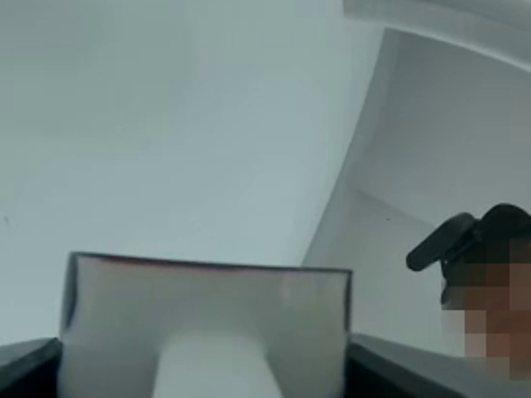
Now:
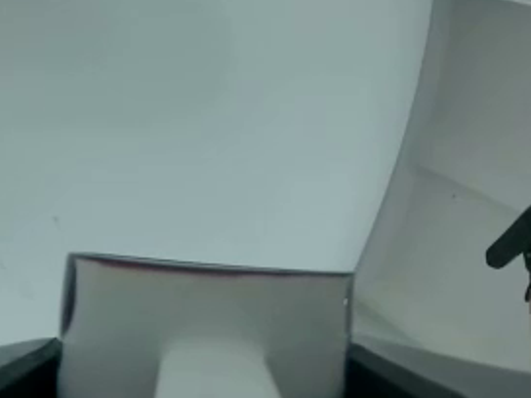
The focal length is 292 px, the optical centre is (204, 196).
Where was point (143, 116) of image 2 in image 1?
[104, 122]
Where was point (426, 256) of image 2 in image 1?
[360, 273]
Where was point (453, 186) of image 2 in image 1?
[387, 208]
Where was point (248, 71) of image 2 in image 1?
[208, 88]
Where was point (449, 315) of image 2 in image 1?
[381, 328]
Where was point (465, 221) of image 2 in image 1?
[397, 241]
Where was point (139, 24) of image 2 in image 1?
[111, 32]
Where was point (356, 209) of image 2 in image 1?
[296, 226]
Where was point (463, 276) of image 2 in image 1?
[394, 291]
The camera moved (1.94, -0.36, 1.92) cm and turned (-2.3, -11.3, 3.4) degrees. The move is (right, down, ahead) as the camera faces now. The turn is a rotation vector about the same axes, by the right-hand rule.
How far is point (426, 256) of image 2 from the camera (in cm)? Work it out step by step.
Match in image 1: (360, 273)
Lens distortion: too large to triangulate
Depth ≈ 212.9 cm
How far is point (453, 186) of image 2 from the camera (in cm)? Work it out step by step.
Match in image 1: (387, 208)
Lens distortion: too large to triangulate
Depth ≈ 178.7 cm
